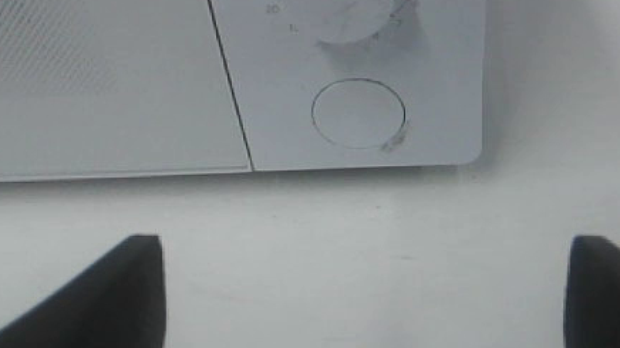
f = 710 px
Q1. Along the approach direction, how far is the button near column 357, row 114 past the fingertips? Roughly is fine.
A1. 6 inches

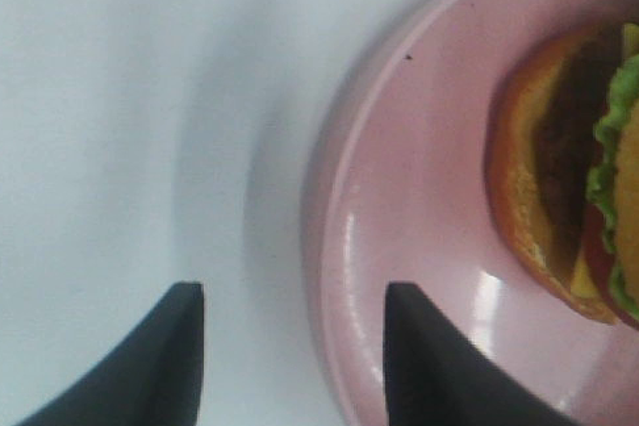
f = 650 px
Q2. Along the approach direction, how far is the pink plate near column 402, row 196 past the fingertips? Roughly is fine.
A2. 4 inches

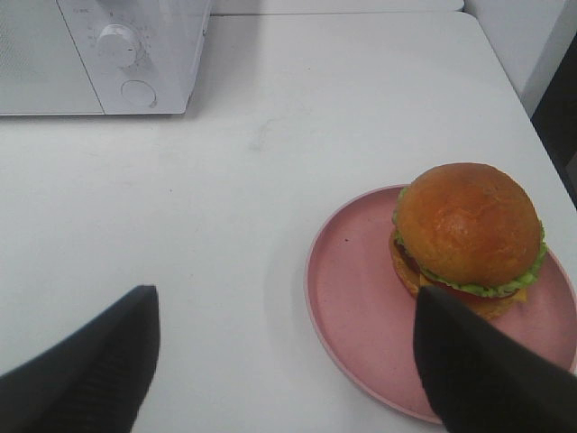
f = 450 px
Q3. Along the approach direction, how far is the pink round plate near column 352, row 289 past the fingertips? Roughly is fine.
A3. 9 inches

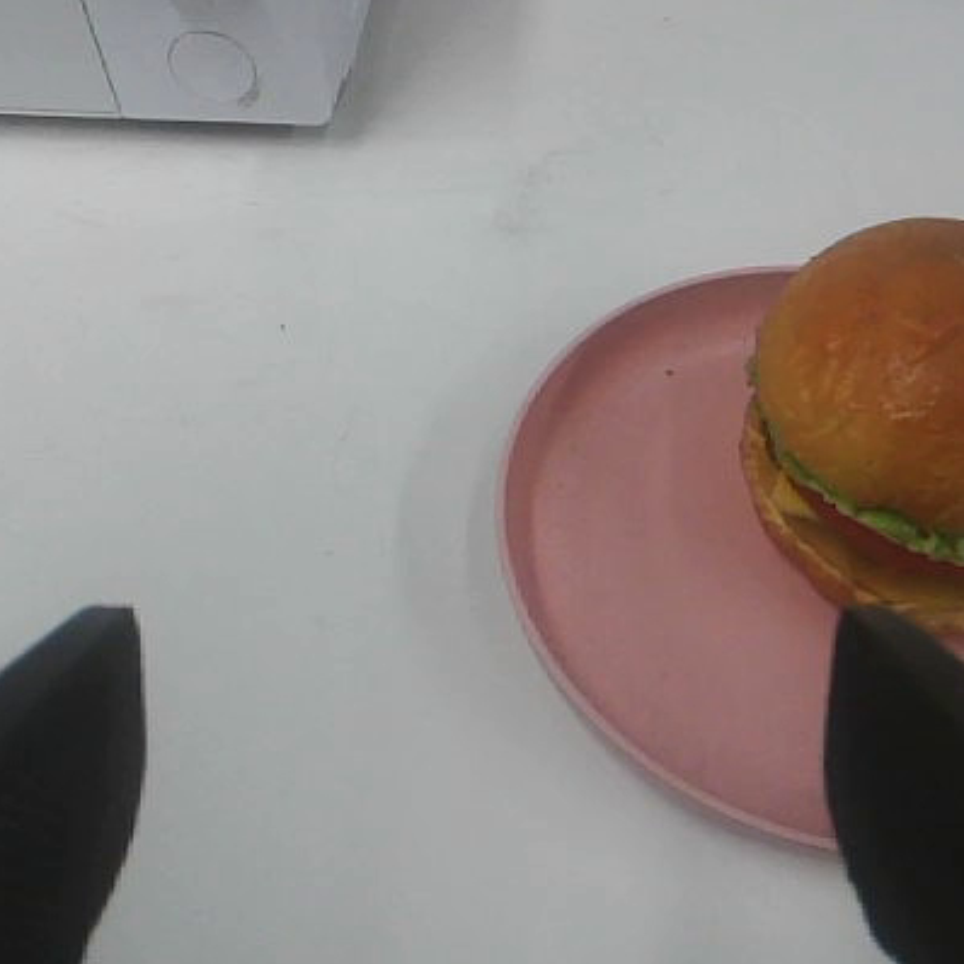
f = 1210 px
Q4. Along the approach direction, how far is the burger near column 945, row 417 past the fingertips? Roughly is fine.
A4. 8 inches

